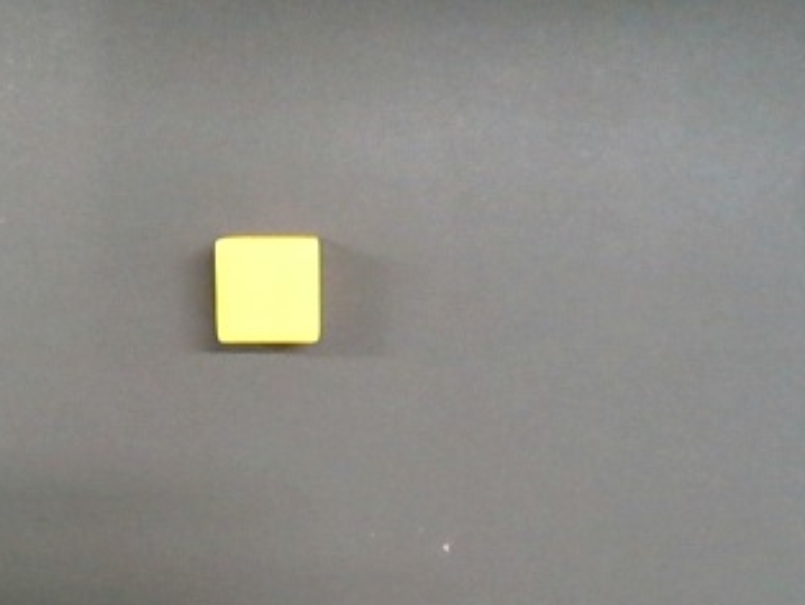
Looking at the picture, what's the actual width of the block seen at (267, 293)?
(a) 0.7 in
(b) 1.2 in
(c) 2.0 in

c

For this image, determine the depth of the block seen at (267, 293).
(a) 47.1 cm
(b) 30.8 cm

a

